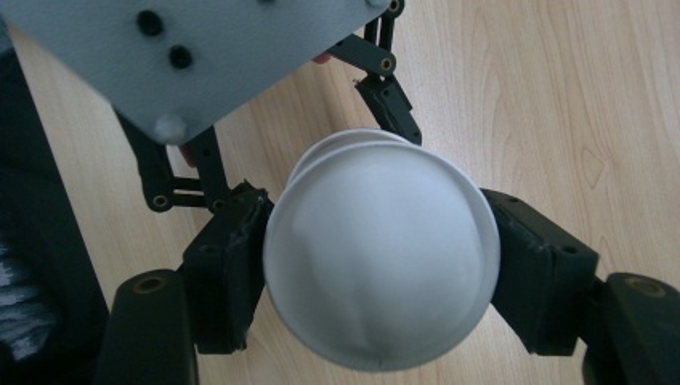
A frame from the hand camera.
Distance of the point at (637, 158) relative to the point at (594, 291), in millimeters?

255 millimeters

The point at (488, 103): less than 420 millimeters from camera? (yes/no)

Yes

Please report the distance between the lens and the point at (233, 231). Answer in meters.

0.075 meters

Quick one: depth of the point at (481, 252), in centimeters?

8.0 centimeters

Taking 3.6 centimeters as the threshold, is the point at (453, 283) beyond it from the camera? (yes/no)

Yes

